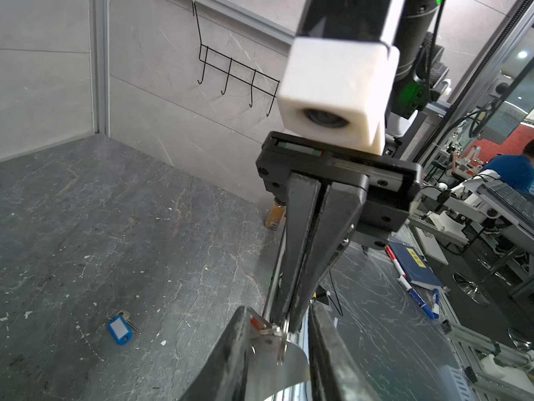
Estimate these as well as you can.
1. What left-right shift would put the TCP in line with the blue key at x=119, y=329 in centimetres?
left: 25.6 cm
2. For alignment with the blue key at x=119, y=329, how much vertical motion in the tool frame does the gripper need in centimetres?
down: 26.5 cm
3. Determine if the end effector, advanced 40 cm along its pointing direction, would still be short of the blue key at x=119, y=329.
no
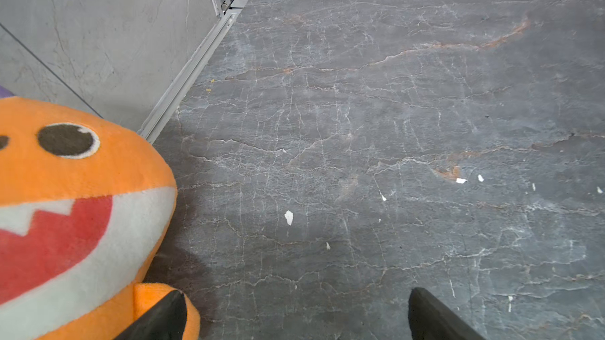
4. What left-right shift would put the TCP in line with the orange plush toy at x=60, y=195 in centimetres?
left: 10.3 cm
5. For alignment with the orange plush toy at x=60, y=195, how much vertical motion in the tool frame does the gripper need in centimetres?
up: 3.6 cm
6. Determine if the end effector, advanced 5 cm along its pointing direction, would still be short of the orange plush toy at x=60, y=195.
no
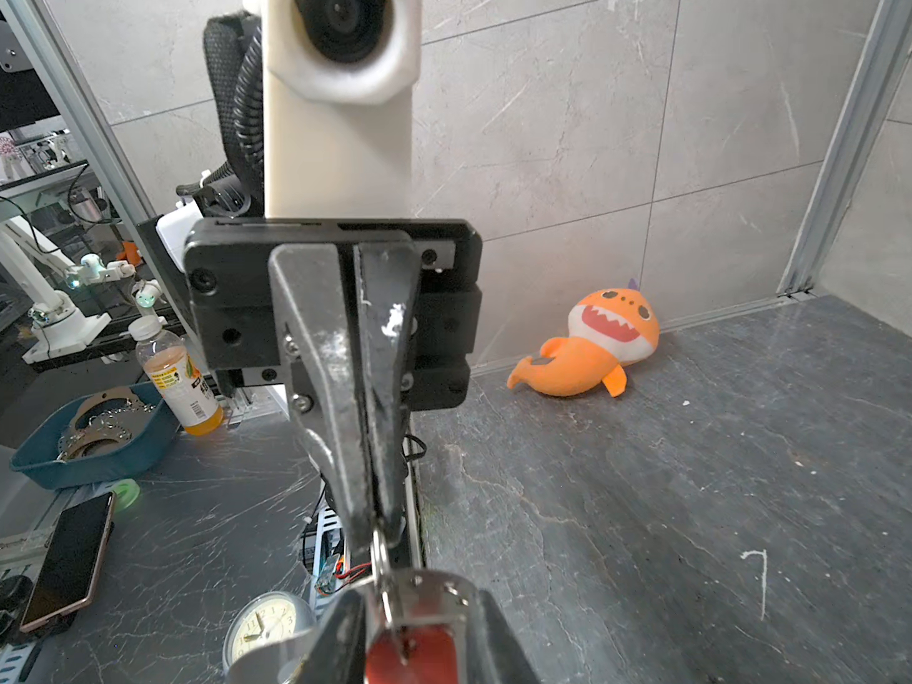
7. For alignment with the red-tagged key at x=410, y=681, how much vertical motion in the tool frame does the gripper need in centimetres?
down: 0.7 cm
